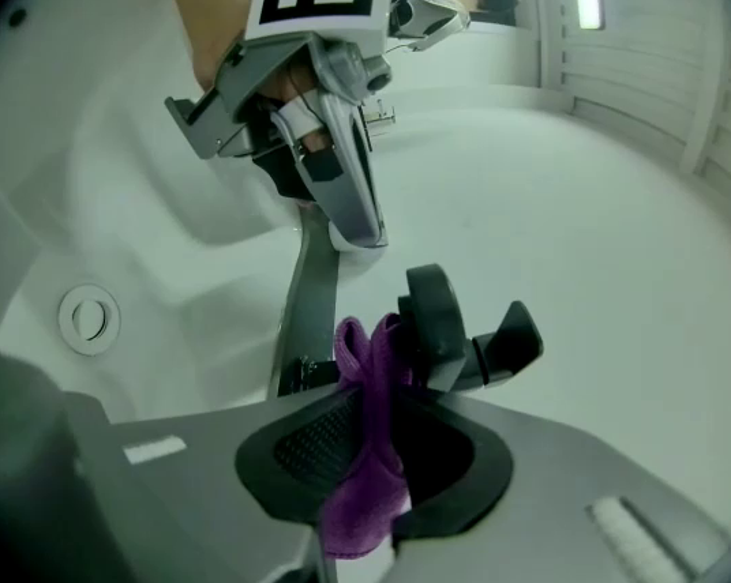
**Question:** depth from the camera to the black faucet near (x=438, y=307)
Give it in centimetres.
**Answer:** approximately 6.7 cm

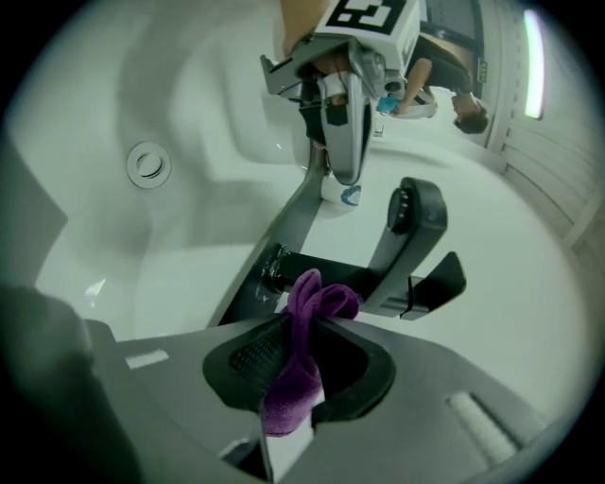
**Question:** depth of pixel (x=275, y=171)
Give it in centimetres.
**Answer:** approximately 24.0 cm

